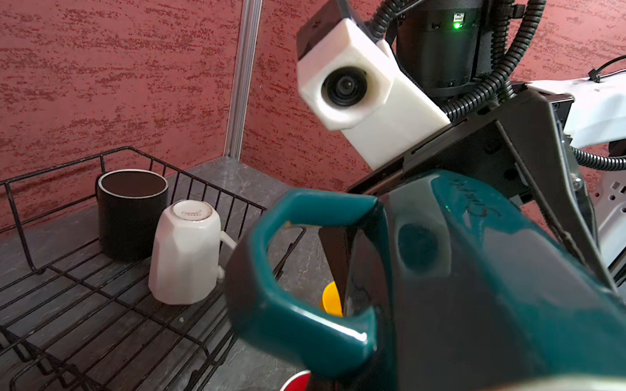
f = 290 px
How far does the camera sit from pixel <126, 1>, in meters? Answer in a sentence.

Measured from the camera, pixel <126, 1> is 0.51 meters away.

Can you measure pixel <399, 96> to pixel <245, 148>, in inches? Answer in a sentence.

The actual distance between pixel <399, 96> and pixel <245, 148> is close to 32 inches.

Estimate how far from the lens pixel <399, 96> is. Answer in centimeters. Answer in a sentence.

The distance from the camera to pixel <399, 96> is 14 centimeters.

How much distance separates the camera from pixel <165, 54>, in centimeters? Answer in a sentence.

Seen from the camera, pixel <165, 54> lies at a depth of 61 centimeters.

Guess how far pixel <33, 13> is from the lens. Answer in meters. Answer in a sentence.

The camera sees pixel <33, 13> at a depth of 0.42 meters.

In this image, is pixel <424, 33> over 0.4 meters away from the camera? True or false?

false

